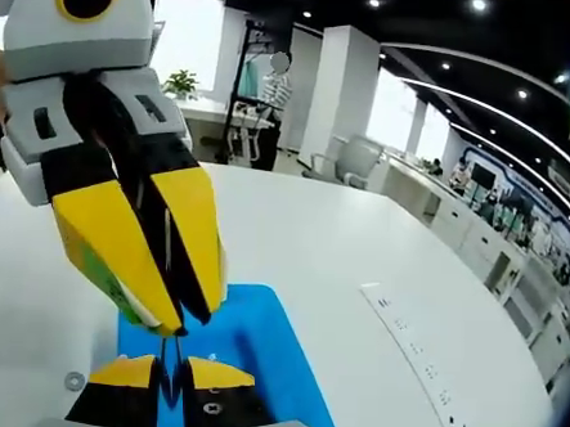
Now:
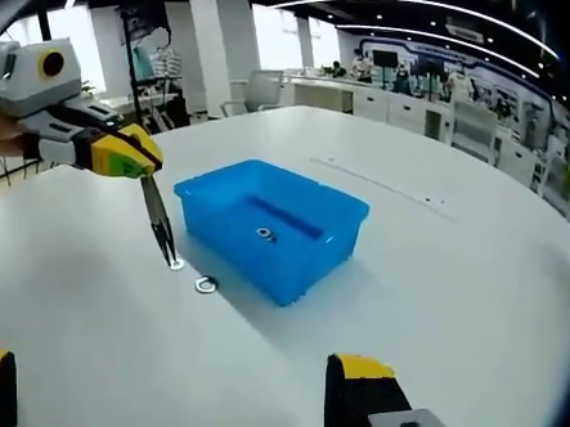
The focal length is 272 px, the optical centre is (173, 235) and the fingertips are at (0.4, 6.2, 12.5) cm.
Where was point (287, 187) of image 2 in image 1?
[279, 347]
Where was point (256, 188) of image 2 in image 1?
[253, 323]
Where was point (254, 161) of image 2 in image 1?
[270, 286]
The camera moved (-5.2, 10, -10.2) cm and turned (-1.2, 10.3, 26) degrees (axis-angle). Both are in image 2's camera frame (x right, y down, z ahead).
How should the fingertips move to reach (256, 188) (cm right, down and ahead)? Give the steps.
Match in image 1: (253, 323)
Lens distortion: small
Corrected for the turn = (253, 323) rotated by (1.2, -10.3, -26) degrees = (231, 282)
Disparity in y = 282 - 188 = 94 px
Pixels from centre = 282 - 235 = 47 px
Depth = (focal length * move down - pixels from centre * move ahead) / disparity = (272 * 10 - 47 * (-10.2)) / 94 = (2720 - (-479.4)) / 94 = 3199.4 / 94 = 34.0 cm
Right of the camera ≈ 10.8 cm
Down from the camera ≈ -6.2 cm
Offset = (right, down, depth) - fingertips = (10.8, -6.2, 34.0) - (0.4, 6.2, 12.5) = (10.4, -12.4, 21.5) cm
Between the fingers? no
